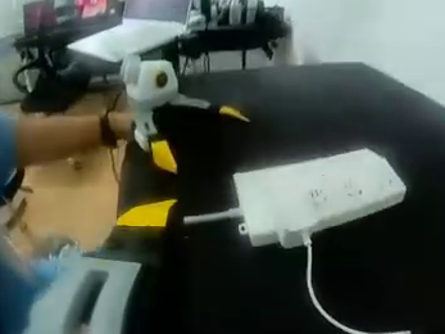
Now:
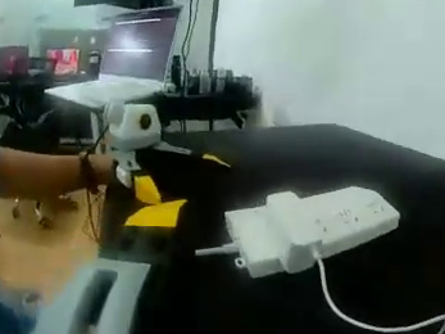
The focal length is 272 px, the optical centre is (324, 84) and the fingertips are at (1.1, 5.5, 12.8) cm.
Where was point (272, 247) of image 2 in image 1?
[270, 218]
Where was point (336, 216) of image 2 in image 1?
[340, 187]
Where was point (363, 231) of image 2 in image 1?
[365, 206]
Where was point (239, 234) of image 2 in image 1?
[242, 200]
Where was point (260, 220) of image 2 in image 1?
[262, 188]
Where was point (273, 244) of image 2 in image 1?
[271, 215]
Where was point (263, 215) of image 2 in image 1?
[265, 183]
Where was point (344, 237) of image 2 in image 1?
[344, 211]
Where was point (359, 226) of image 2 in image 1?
[362, 200]
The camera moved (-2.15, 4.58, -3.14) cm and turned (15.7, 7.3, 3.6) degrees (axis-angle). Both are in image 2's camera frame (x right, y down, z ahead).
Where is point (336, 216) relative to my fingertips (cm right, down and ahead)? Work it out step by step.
Match in image 1: (340, 187)
Lens distortion: too large to triangulate
Depth ≈ 29.6 cm
Right of the camera ≈ 1.4 cm
Down from the camera ≈ 15.7 cm
From the fingertips = (right, down, depth) - fingertips = (1.4, 15.7, 29.6) - (1.1, 5.5, 12.8) = (0.3, 10.2, 16.8) cm
Between the fingers? no
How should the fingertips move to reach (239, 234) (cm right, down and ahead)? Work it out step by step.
Match in image 1: (242, 200)
Lens distortion: too large to triangulate
Depth ≈ 24.1 cm
Right of the camera ≈ -8.9 cm
Down from the camera ≈ 15.5 cm
From the fingertips = (right, down, depth) - fingertips = (-8.9, 15.5, 24.1) - (1.1, 5.5, 12.8) = (-10.0, 10.0, 11.3) cm
Between the fingers? no
